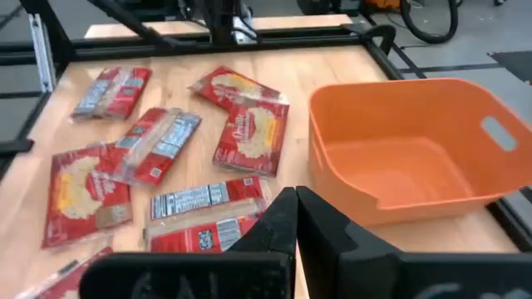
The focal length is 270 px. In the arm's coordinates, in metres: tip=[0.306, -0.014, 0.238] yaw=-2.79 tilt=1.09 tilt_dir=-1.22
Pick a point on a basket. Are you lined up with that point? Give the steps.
Basket: at (420, 146)
Spot straight below the gripper: below the image
Gap right in the image ≈ 0.258 m
Gap up in the image ≈ 0.260 m
Image right, in the arm's axes = (cos(yaw), sin(yaw)) = (cos(-2.79), sin(-2.79)) = (-0.939, -0.344)
Image up, in the arm's axes = (-sin(yaw), cos(yaw)) = (0.344, -0.939)
Move = gap right * image right + gap up * image up = 0.258 * (-0.939, -0.344) + 0.260 * (0.344, -0.939) = (-0.153, -0.333) m
Goal = tip + move = (0.306, -0.014) + (-0.153, -0.333) = (0.153, -0.347) m
Length of the move = sqrt((-0.153)^2 + (-0.333)^2) = 0.366 m
Lined up (within 0.02 m)? 0.366 >= 0.02, so no
